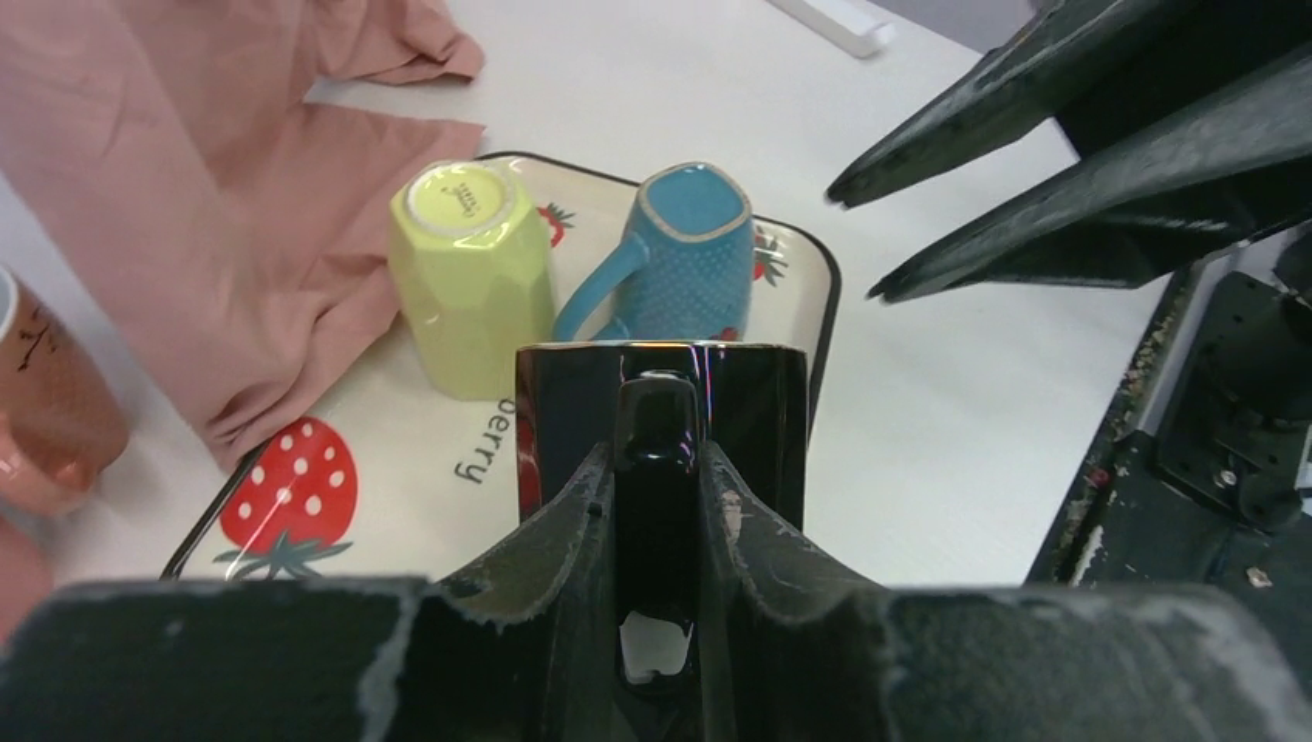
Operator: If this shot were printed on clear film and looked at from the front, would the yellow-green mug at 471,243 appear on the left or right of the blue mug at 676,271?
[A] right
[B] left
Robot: B
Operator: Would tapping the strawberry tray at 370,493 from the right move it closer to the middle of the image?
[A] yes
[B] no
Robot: B
